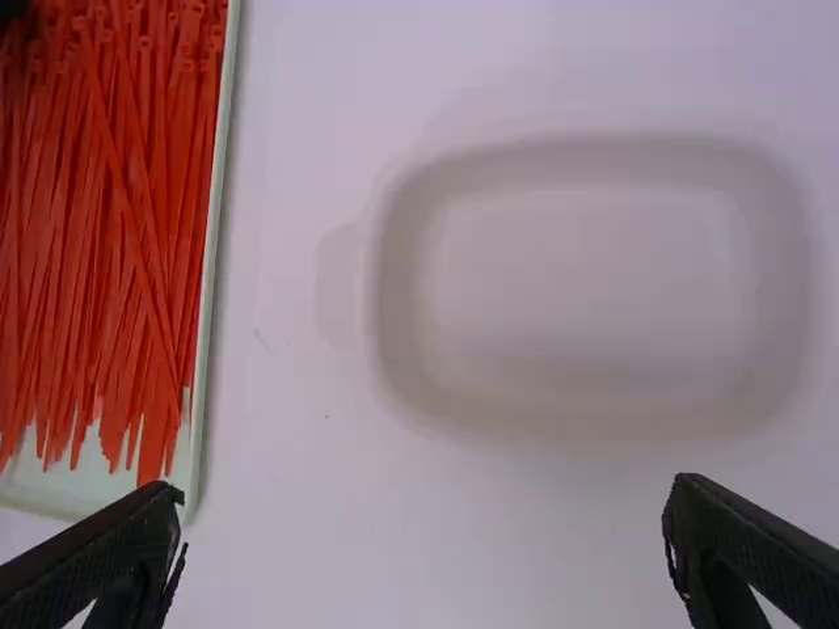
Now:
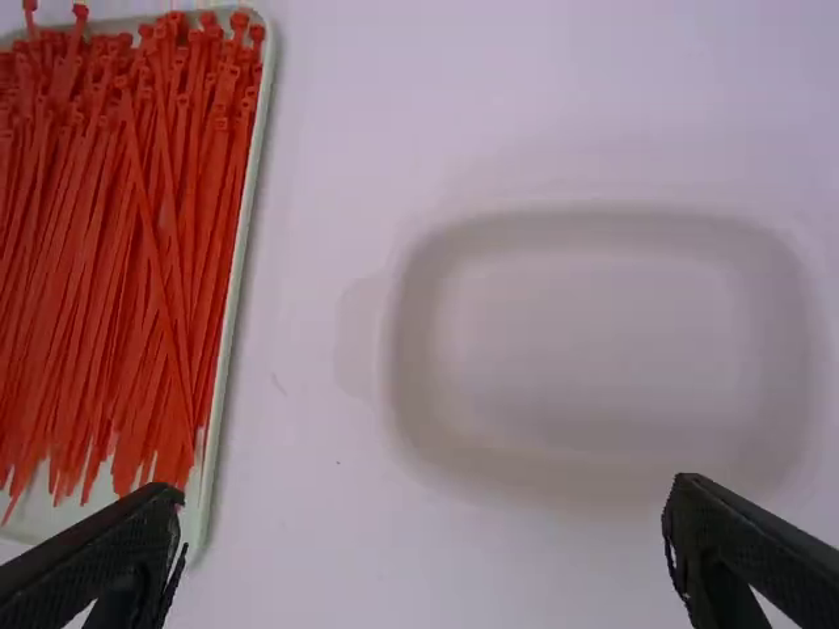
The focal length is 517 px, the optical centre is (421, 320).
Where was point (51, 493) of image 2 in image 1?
[40, 458]
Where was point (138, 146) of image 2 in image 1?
[101, 94]
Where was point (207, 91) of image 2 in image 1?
[171, 31]
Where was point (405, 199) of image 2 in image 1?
[386, 141]
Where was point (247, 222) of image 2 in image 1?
[221, 171]
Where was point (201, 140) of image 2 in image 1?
[168, 86]
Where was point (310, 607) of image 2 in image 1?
[304, 560]
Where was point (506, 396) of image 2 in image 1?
[495, 342]
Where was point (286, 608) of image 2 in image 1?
[280, 562]
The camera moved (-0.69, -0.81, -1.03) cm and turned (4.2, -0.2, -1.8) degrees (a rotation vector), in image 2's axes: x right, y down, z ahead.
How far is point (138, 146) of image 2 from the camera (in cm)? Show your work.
Match in image 1: (101, 94)
Lens distortion: small
With the camera's turn undone = (101, 94) rotated by (-4.2, 0.2, 1.8) degrees = (119, 129)
Shift in x = 119 − 138 = -19 px
Pixels from centre = 119 − 421 = -302 px
Depth = (focal length × move right − pixels from centre × move ahead) ÷ shift = (517 × (-0.69) − (-302) × (-1.03)) ÷ (-19) = (-356.73 − 311.06) ÷ (-19) = -667.79 ÷ (-19) = 35.1 cm
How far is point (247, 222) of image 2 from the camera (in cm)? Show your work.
Match in image 1: (221, 171)
Lens distortion: small
With the camera's turn undone = (221, 171) rotated by (-4.2, 0.2, 1.8) degrees = (231, 205)
Shift in y = 205 − 222 = -17 px
Pixels from centre = 205 − 320 = -115 px
Depth = (focal length × move down − pixels from centre × move ahead) ÷ shift = (517 × (-0.81) − (-115) × (-1.03)) ÷ (-17) = (-418.77 − 118.45) ÷ (-17) = -537.22 ÷ (-17) = 31.6 cm
